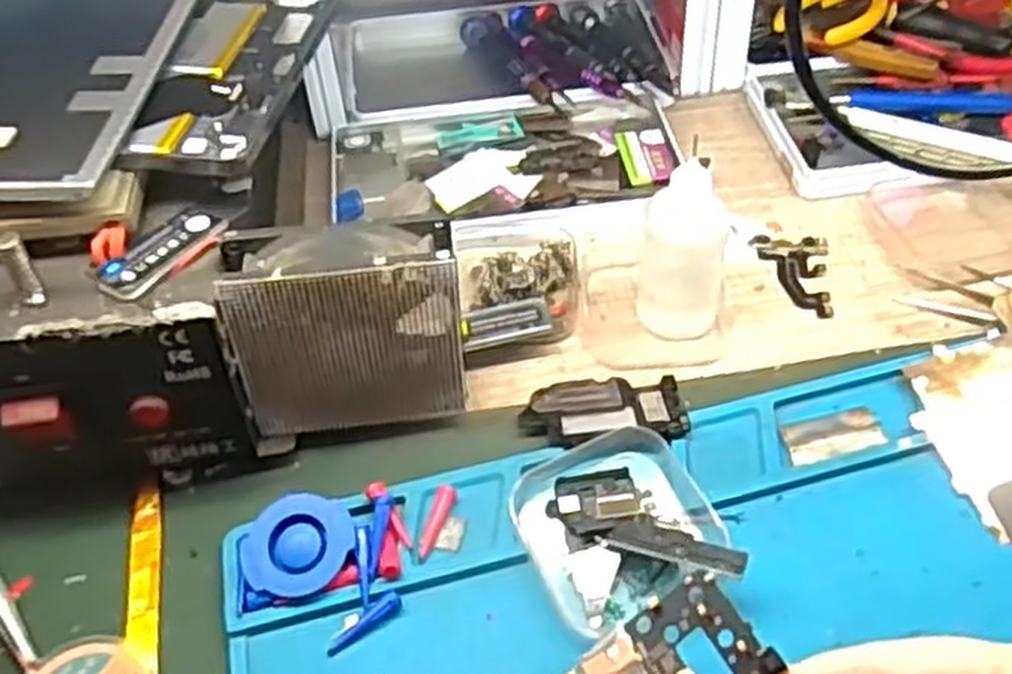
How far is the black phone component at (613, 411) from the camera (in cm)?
37.8
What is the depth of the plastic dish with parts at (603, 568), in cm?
33.4
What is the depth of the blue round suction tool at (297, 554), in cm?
33.1
